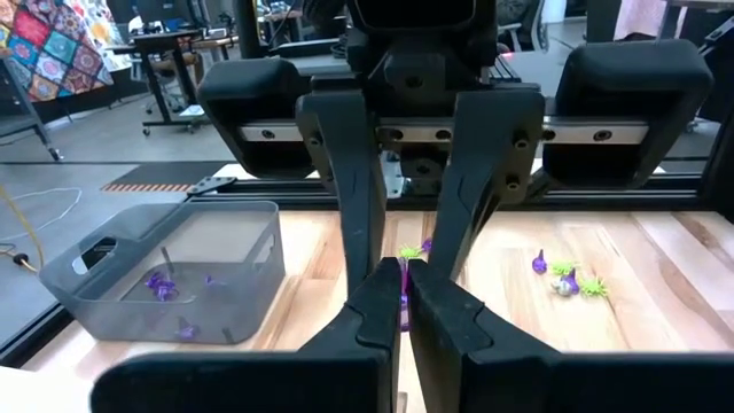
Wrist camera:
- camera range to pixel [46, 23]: 4.41 m
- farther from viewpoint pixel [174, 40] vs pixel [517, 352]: Pixel [174, 40]
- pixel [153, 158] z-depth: 3.34 m
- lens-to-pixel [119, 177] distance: 3.03 m
